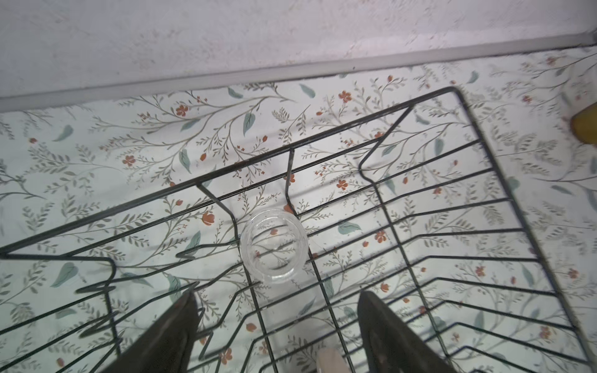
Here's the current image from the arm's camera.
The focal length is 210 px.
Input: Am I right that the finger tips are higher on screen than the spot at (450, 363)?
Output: Yes.
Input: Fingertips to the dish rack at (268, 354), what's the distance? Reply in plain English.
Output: The straight-line distance between the gripper tips and the dish rack is 20.6 centimetres.
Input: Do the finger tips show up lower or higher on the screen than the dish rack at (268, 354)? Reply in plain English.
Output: The finger tips are higher in the picture.
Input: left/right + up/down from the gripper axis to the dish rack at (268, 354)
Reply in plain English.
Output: In the end effector's frame, pointing the fingers straight at the dish rack at (268, 354) calls for a shift of 1.2 centimetres left and 19.1 centimetres down.
